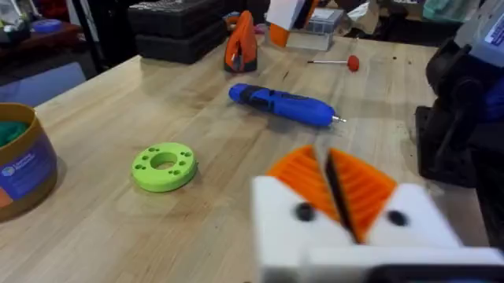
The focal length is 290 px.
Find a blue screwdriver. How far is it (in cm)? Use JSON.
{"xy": [283, 104], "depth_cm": 50.2}
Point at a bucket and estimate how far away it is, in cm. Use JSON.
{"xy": [20, 168], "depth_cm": 32.9}
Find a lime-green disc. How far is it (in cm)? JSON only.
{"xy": [164, 166], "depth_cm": 42.2}
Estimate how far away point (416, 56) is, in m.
0.758
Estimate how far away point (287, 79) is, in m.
0.661
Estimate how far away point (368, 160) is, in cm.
43.1
